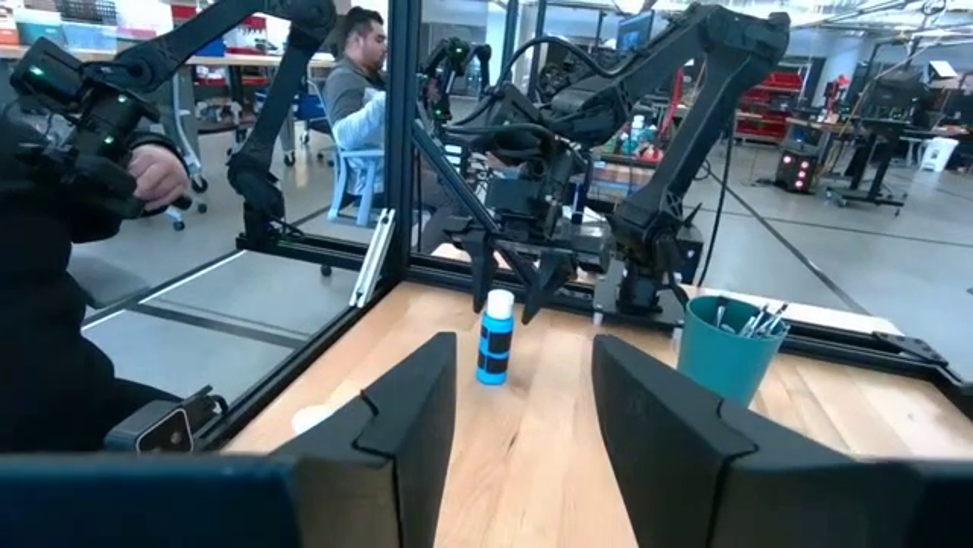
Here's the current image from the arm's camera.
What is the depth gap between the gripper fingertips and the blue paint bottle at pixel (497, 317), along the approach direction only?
About 14.1 inches.

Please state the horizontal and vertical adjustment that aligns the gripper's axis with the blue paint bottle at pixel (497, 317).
0.1 inches to the right / 6.5 inches down.

